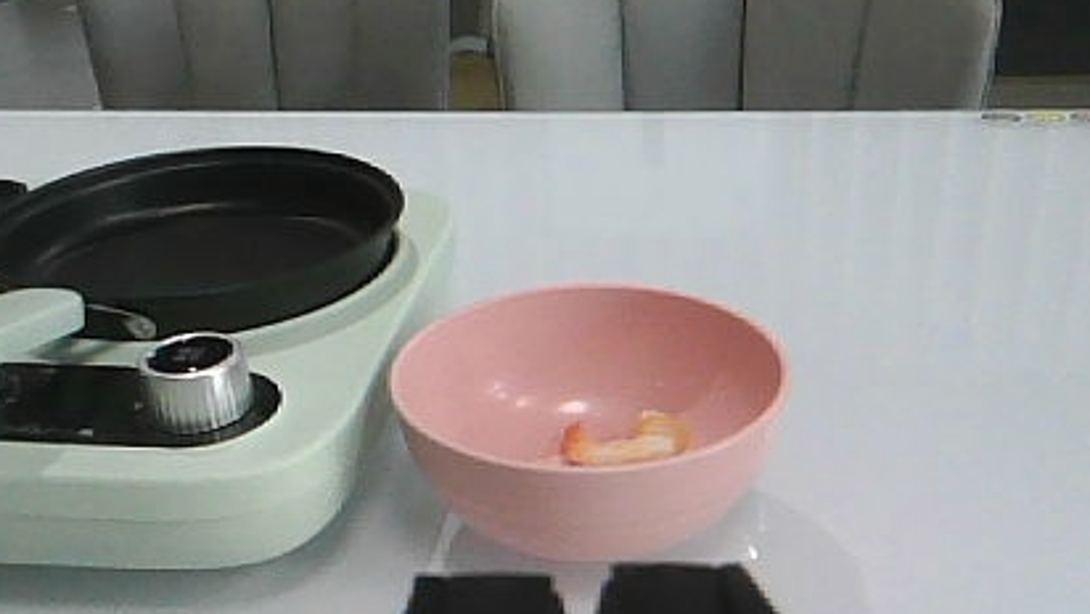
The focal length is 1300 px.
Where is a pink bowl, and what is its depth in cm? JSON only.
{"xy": [596, 400], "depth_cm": 48.3}
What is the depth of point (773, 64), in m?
1.313
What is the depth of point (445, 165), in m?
0.812
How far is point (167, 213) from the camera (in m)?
0.577
